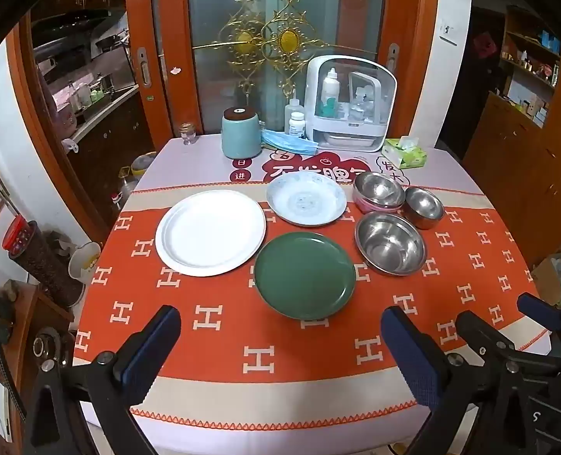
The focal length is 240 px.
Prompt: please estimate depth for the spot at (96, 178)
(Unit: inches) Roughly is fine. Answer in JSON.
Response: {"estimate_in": 45}

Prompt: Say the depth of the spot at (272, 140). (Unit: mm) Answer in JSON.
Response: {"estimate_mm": 678}

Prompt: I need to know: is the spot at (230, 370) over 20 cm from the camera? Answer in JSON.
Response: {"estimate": true}

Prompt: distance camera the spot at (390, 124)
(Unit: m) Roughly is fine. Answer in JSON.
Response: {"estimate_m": 0.77}

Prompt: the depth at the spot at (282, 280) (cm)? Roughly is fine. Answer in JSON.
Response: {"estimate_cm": 40}

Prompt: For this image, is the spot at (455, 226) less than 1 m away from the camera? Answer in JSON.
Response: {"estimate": true}

